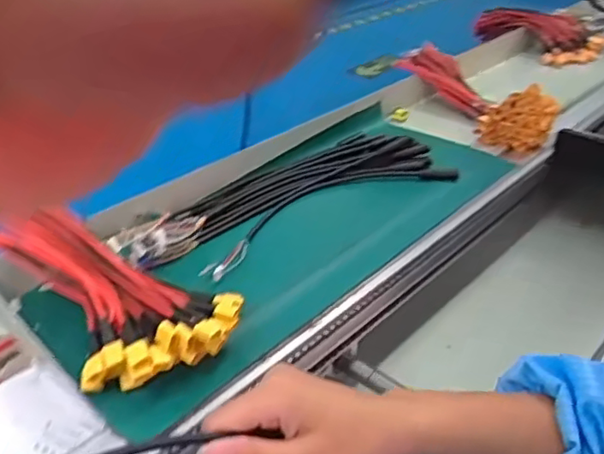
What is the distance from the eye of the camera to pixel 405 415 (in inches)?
13.72

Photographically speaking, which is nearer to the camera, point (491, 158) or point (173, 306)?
point (173, 306)

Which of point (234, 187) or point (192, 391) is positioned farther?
point (234, 187)

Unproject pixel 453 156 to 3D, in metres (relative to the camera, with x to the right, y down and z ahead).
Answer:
(0.196, -0.091, 0.822)

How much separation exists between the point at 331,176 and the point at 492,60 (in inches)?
25.19

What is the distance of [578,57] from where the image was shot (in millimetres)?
1156

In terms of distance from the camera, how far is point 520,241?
0.829m

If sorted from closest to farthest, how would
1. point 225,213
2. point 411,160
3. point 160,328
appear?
point 160,328, point 225,213, point 411,160

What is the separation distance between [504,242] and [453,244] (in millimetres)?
153

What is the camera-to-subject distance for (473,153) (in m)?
0.847

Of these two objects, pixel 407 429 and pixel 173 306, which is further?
pixel 173 306

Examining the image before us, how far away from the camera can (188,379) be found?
501mm

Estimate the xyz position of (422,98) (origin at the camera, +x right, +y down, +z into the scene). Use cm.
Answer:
(18.3, -19.6, 97.2)

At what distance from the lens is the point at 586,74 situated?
1.175 meters

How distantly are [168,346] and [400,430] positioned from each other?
0.685 feet

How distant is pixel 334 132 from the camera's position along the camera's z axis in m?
0.840

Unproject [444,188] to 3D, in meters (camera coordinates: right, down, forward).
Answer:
(0.171, -0.046, 0.765)

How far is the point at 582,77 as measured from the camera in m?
1.170

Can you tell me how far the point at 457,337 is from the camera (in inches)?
28.42

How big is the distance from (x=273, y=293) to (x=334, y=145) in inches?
11.66

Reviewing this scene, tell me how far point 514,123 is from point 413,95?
0.177m

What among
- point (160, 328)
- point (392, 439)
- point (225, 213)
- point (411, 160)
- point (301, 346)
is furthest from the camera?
point (411, 160)

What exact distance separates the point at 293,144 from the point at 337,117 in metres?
0.080
